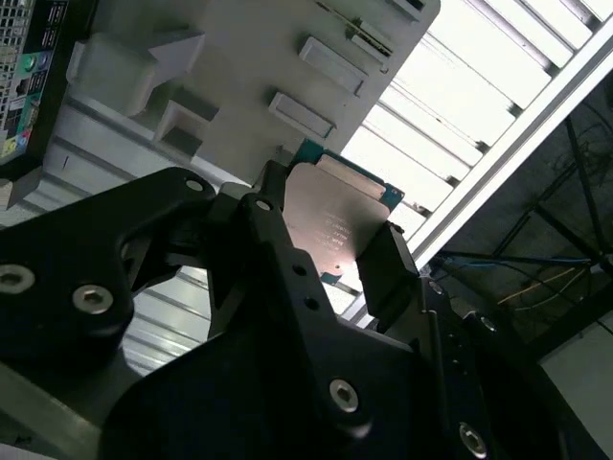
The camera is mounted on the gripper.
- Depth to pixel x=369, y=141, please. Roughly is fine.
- about 13in
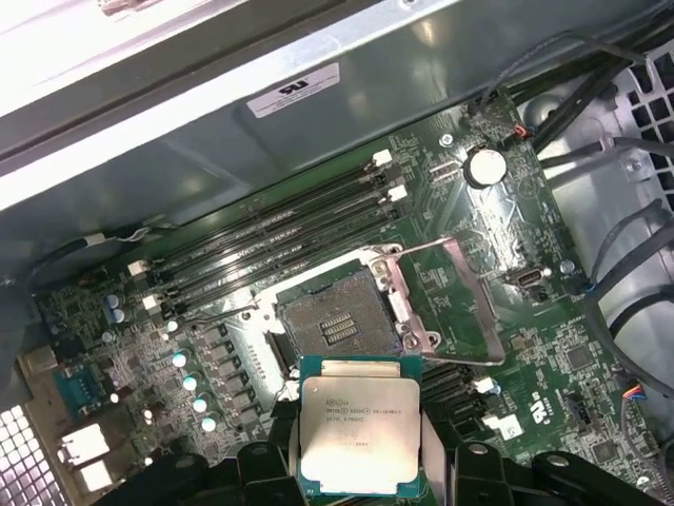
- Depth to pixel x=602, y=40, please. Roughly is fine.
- about 9in
